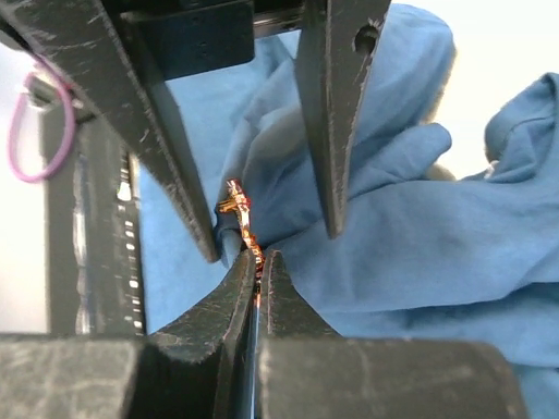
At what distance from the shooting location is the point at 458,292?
19.7 cm

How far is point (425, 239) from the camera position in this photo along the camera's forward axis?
8.10 inches

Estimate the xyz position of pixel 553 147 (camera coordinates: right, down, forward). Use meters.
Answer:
(0.176, -0.040, 0.275)

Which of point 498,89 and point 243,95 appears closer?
point 498,89

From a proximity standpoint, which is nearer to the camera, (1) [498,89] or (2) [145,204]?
(1) [498,89]

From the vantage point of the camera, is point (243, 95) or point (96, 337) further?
point (243, 95)

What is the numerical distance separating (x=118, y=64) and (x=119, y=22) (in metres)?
0.010

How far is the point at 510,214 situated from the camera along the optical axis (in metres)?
0.231

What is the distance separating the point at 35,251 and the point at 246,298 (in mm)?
461

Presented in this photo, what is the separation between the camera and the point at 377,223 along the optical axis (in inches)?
8.17

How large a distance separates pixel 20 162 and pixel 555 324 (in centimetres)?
57.8

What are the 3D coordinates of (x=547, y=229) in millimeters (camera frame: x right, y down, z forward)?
(139, 10, 222)

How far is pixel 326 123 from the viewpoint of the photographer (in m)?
0.139

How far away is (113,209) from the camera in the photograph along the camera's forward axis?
0.443 meters

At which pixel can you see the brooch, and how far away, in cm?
[241,211], 15.7 cm

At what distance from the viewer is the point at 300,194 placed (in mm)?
197

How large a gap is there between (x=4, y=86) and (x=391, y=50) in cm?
56.9

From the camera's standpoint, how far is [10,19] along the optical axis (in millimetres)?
93
